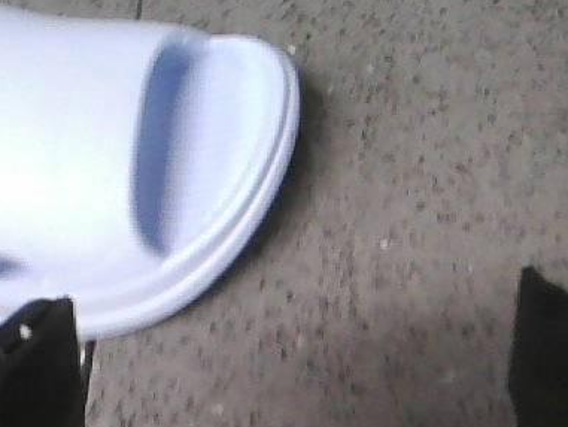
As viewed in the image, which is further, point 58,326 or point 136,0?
point 136,0

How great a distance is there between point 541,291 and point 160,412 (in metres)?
0.156

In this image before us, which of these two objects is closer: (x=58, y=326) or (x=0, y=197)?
(x=58, y=326)

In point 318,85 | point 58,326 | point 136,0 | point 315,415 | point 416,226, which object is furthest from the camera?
point 136,0

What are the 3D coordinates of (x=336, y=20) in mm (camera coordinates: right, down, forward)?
(21, -78, 292)

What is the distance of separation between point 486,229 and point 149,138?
0.117 m

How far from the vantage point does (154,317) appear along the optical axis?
234 millimetres

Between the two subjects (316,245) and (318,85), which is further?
(318,85)

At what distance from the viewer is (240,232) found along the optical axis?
9.09 inches

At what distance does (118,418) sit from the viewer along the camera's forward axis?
237mm

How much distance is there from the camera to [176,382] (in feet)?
0.784

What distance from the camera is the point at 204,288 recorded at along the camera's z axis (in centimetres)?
23.3

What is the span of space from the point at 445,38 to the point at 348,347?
125 mm

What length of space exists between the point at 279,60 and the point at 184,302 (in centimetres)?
8.7

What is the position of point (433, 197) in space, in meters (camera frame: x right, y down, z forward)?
(0.051, -0.005, 0.253)

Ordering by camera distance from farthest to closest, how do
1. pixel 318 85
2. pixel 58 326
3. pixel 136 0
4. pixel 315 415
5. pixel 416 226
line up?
pixel 136 0 > pixel 318 85 > pixel 416 226 > pixel 315 415 > pixel 58 326

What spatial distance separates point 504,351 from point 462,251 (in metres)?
0.034

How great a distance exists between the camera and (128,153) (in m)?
0.237

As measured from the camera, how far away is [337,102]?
0.275m

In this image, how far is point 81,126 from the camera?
23.5 centimetres

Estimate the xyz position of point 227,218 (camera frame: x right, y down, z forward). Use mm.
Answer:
(-18, 2, 231)

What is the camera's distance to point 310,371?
23.4 cm

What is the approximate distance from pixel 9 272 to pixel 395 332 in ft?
0.406
